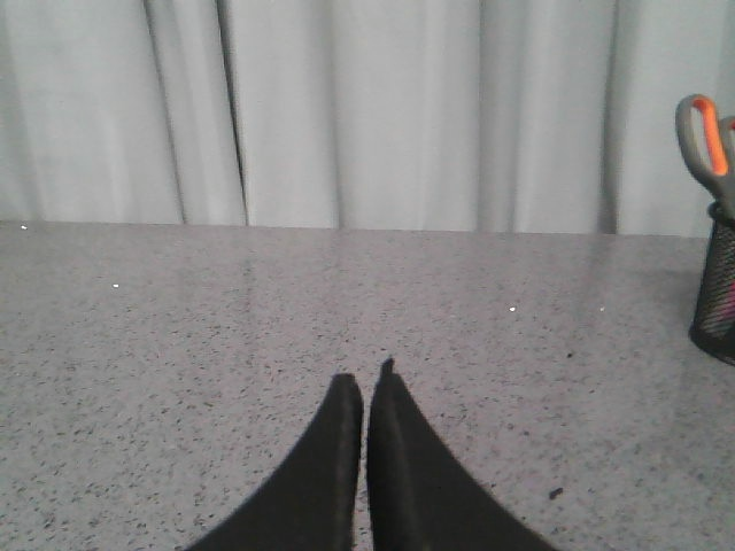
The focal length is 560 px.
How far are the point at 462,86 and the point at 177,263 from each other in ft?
1.08

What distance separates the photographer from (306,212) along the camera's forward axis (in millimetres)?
632

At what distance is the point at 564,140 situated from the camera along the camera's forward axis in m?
0.60

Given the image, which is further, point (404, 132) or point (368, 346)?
point (404, 132)

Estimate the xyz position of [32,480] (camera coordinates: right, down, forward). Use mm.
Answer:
(-160, 108, 272)

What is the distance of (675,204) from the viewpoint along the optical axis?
2.036 ft

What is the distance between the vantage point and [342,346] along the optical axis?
392 mm

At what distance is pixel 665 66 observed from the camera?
22.55 inches

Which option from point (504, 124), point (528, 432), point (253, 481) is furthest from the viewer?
point (504, 124)

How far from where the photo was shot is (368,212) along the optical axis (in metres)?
0.66

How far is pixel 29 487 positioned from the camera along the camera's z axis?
0.879 feet

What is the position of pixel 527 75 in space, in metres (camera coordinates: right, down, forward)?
(0.162, -0.181, 0.578)

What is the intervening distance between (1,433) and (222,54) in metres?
0.41

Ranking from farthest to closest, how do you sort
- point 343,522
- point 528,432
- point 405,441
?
1. point 528,432
2. point 405,441
3. point 343,522

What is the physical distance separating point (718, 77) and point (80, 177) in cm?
67.2

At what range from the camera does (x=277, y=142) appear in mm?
601

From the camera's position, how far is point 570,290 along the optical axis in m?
0.48

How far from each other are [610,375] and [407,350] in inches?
5.09

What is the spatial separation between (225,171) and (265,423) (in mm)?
368

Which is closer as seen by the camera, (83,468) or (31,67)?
(83,468)

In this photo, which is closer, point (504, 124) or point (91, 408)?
point (91, 408)

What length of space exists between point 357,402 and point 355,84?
1.820 ft

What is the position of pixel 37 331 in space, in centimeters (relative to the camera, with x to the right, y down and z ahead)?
(-23.8, 5.6, 41.1)
